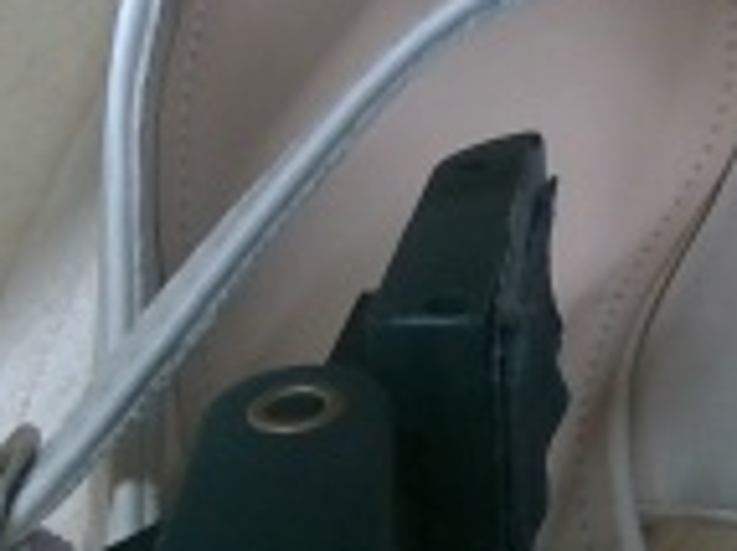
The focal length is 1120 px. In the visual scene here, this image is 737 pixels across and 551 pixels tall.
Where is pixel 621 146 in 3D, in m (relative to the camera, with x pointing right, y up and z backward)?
(0.033, 0.017, -0.144)

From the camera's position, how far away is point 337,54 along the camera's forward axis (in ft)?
0.51

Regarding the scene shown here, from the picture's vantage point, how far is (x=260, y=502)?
7.1 cm

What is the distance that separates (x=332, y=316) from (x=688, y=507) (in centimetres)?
4.9

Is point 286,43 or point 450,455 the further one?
point 286,43

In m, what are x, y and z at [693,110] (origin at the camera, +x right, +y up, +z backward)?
(0.042, 0.022, -0.142)

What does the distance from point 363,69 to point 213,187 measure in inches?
0.97

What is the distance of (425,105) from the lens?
0.491ft

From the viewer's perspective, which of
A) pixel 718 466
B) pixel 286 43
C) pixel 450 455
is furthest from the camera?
pixel 286 43

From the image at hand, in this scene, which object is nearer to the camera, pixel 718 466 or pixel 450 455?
pixel 450 455

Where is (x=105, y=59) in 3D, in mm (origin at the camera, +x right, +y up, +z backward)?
(-33, 29, -160)

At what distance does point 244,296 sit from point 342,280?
12 millimetres

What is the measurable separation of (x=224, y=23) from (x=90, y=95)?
0.065 feet

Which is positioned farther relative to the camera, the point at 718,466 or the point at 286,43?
the point at 286,43

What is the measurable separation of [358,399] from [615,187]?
0.07 meters

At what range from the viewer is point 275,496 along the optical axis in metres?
0.07

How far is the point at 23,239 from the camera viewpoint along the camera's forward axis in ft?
0.52

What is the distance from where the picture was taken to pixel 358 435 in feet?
0.25

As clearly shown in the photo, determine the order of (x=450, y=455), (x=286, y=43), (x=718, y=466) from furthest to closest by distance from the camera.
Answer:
(x=286, y=43), (x=718, y=466), (x=450, y=455)

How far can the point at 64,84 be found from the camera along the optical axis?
161 millimetres

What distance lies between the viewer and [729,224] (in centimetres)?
12.2

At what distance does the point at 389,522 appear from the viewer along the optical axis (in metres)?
0.07
